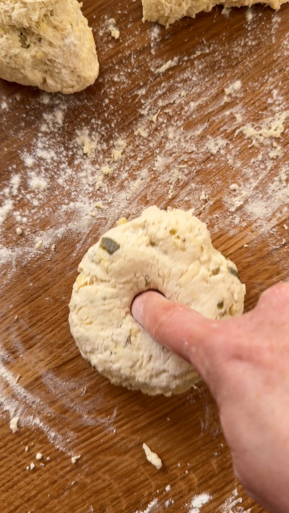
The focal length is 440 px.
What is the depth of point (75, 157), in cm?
27.2
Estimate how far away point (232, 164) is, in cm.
27.0
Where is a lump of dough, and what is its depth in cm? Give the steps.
Location: (138, 271)
Opposite edges: (104, 375), (194, 217)
Span in pixels = sqrt((194 - 104)^2 + (375 - 217)^2) = 182 px
Physical span ≈ 9.5 cm
Depth = focal length * physical span / span in pixels = 440 * 9.5 / 182 = 23.0 cm
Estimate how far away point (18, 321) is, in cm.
26.8
